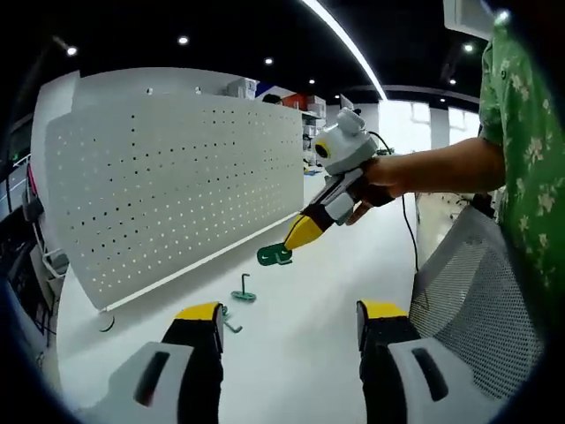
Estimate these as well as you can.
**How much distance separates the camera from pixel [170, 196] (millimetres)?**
310 mm

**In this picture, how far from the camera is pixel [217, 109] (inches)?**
13.5 in

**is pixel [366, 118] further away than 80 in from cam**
yes

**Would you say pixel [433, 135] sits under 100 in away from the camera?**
no

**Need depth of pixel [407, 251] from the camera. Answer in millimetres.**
395 mm

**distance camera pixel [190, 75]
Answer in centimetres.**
203.7 cm

